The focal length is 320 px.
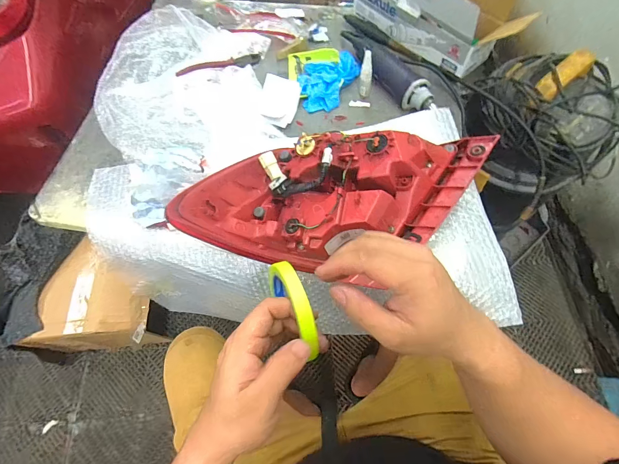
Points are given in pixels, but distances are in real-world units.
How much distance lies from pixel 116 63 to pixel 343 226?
2.145 feet

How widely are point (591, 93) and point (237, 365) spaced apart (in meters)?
0.88

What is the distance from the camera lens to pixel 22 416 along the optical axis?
3.310 ft

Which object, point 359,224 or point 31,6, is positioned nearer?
point 359,224

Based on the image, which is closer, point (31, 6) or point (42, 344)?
point (31, 6)

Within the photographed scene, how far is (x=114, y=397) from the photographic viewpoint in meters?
1.03

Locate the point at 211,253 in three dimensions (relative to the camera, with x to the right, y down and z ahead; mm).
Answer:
(-165, 36, 542)

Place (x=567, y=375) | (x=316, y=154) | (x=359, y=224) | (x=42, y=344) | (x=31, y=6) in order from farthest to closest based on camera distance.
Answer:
(x=567, y=375)
(x=42, y=344)
(x=31, y=6)
(x=316, y=154)
(x=359, y=224)

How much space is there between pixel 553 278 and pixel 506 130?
72.1 cm

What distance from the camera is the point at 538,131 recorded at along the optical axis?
63.5cm

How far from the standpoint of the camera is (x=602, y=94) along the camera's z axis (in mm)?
666

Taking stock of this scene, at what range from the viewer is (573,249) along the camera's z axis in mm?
1274

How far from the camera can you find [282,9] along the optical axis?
820 mm

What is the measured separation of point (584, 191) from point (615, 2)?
0.62m

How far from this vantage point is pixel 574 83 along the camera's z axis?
0.67m

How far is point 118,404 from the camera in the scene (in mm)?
1025

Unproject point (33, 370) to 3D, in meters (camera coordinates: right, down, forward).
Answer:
(-0.912, 0.458, 1.062)

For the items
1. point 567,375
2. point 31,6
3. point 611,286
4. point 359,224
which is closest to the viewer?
point 359,224

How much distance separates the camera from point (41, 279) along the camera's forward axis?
91.1cm

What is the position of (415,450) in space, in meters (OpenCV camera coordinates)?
(0.168, 0.347, 0.510)

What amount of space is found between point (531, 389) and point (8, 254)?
47.69 inches

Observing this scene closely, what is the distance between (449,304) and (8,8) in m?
1.02

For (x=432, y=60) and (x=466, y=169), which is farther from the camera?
(x=432, y=60)
